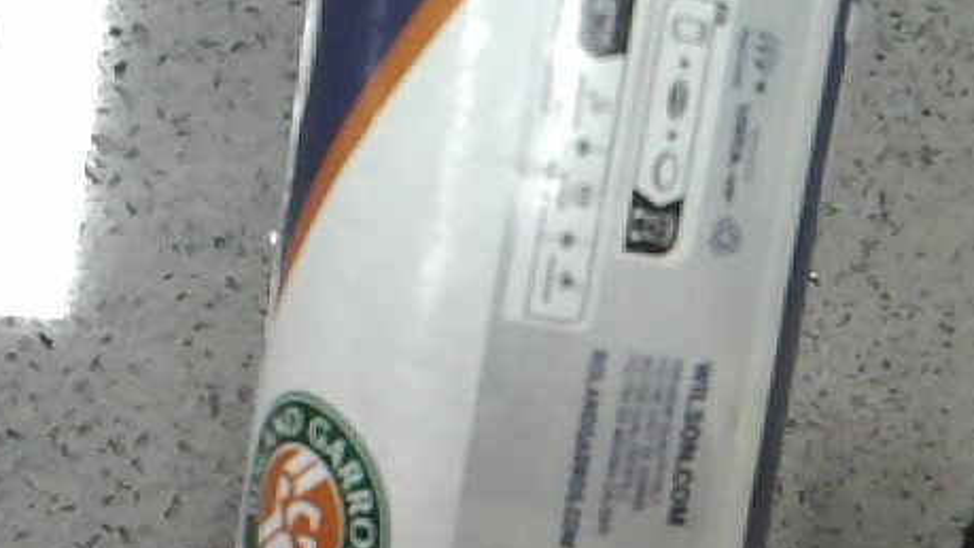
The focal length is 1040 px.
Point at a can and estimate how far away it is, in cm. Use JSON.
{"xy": [574, 52], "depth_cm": 9.7}
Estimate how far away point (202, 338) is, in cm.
17.0
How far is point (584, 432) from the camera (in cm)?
10.3
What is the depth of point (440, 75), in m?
0.10
